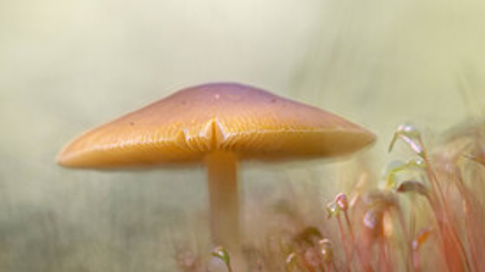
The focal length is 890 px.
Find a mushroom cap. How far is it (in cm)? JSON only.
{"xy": [214, 132], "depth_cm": 6.9}
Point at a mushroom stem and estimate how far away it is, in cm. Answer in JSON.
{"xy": [223, 199], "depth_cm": 7.7}
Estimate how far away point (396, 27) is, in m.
0.077
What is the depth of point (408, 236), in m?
0.058
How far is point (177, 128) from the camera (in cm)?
6.8
